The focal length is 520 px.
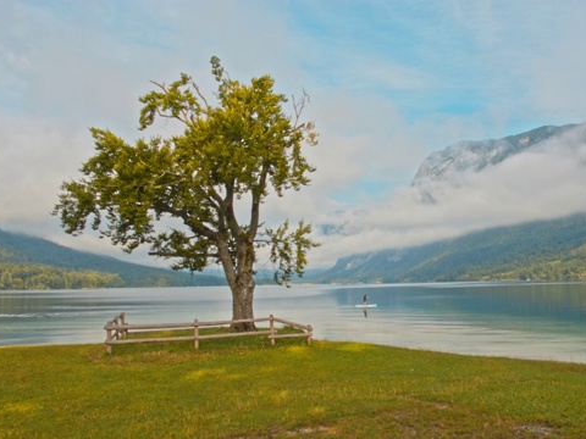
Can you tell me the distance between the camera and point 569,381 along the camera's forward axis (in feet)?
71.3

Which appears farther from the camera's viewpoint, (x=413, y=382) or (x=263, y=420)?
(x=413, y=382)

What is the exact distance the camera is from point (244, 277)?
38.3 metres

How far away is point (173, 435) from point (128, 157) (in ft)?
83.7

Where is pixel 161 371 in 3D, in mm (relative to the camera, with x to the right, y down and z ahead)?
(-6333, 7347, 25235)

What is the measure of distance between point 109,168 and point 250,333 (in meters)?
15.7

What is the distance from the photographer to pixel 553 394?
18.0m

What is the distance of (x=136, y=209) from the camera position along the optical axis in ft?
114

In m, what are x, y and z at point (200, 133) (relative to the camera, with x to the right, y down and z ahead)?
(-6.29, -5.89, 35.57)

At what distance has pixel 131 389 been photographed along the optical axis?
21114 mm

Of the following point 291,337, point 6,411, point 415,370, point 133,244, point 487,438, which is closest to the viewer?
point 487,438

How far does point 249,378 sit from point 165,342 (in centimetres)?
1315

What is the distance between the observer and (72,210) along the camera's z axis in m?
38.8

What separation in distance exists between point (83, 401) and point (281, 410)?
7.59m

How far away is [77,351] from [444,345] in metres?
36.6

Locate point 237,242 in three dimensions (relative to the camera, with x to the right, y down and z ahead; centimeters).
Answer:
(-414, 168, 3873)

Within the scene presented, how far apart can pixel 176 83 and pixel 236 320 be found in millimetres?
17978

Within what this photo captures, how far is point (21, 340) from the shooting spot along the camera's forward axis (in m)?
64.4

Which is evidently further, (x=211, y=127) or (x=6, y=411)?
(x=211, y=127)

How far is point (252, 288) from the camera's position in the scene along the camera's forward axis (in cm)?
3902

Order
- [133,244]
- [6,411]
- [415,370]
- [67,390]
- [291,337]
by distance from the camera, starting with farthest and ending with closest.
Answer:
[133,244] → [291,337] → [415,370] → [67,390] → [6,411]

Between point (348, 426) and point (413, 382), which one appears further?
point (413, 382)

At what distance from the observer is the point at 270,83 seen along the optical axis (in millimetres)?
37705
